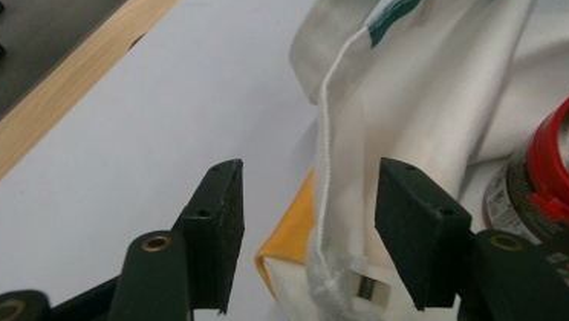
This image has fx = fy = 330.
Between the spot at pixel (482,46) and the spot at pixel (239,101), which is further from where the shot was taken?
The spot at pixel (239,101).
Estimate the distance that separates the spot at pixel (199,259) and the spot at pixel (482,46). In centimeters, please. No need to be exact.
Approximately 15 centimeters.
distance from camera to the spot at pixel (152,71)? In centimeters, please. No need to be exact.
Approximately 29 centimeters.
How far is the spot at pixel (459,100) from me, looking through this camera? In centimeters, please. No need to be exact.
Approximately 15 centimeters.
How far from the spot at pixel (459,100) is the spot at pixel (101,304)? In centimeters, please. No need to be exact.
Approximately 15 centimeters.
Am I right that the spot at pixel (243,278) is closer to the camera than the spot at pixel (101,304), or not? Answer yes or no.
No.
